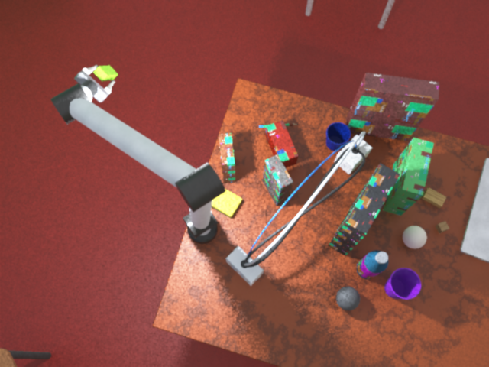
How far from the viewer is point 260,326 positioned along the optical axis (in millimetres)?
1512

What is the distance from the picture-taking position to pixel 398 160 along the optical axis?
1.60 metres

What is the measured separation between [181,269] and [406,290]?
0.65 meters

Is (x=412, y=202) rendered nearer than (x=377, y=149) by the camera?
Yes

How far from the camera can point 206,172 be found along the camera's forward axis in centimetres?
101.4

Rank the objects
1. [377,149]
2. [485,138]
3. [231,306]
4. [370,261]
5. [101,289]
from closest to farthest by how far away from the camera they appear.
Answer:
[370,261], [231,306], [377,149], [101,289], [485,138]

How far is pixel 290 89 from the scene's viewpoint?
2.64 meters

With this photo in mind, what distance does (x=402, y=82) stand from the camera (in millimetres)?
1437

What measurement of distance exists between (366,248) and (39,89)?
72.60 inches

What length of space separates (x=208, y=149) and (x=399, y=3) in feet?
4.20

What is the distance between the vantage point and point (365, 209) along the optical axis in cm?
132.7

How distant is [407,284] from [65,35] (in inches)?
82.91

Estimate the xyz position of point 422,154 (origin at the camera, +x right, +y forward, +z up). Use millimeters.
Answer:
(485, 1454, 78)

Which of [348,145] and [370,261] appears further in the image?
[348,145]

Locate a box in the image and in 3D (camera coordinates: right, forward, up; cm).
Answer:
(409, 177), at (44.3, 143.3, 1.7)

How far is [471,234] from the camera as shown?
5.202ft

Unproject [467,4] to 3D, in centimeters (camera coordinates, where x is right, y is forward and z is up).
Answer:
(116.5, 279.8, 93.7)

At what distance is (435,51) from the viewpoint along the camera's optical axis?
2.71 metres
